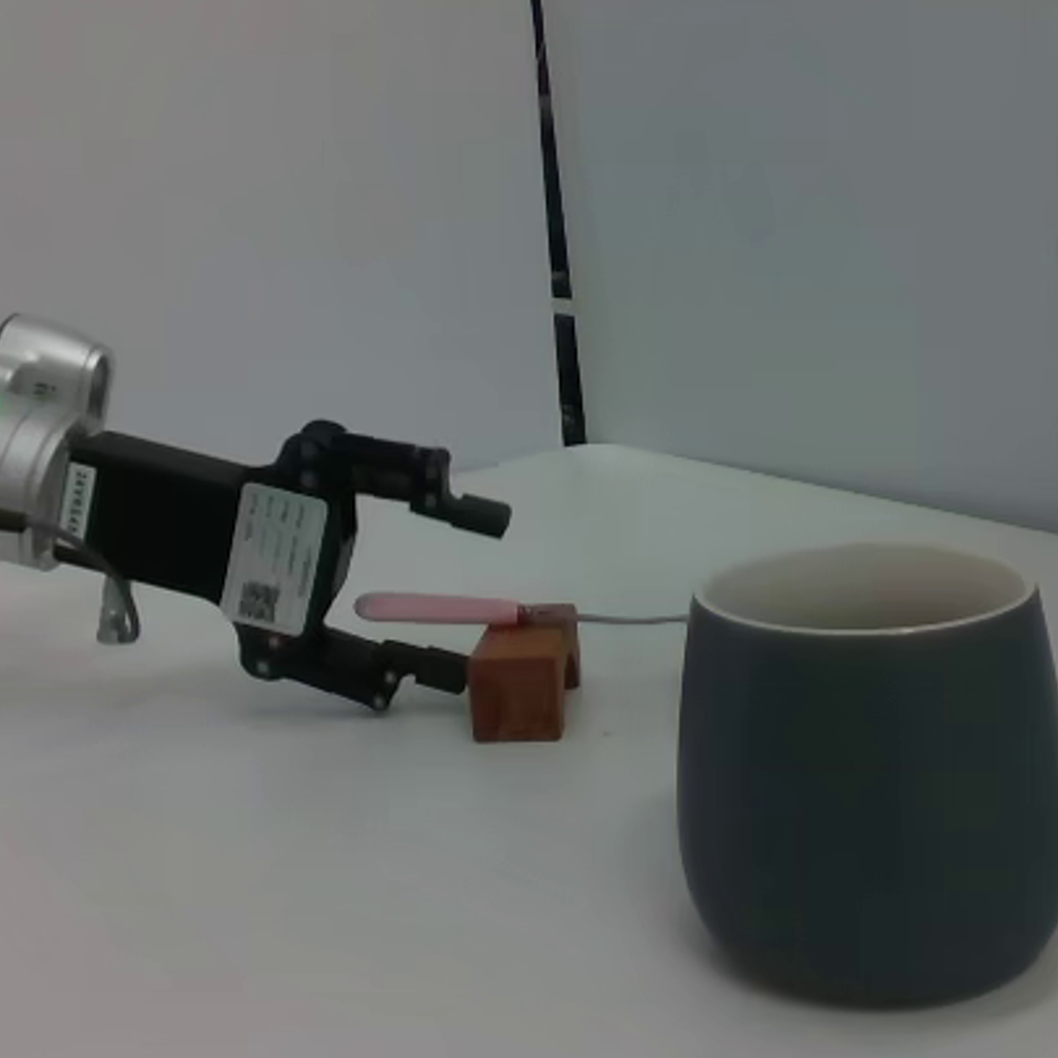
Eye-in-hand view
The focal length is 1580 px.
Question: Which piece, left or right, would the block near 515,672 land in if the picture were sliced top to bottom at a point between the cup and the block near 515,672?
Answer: left

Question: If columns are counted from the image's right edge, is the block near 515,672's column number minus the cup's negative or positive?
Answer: positive

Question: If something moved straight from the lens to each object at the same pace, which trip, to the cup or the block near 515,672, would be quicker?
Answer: the cup

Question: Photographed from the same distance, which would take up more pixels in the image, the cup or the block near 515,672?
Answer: the cup

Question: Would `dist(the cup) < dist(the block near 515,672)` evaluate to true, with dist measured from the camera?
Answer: yes

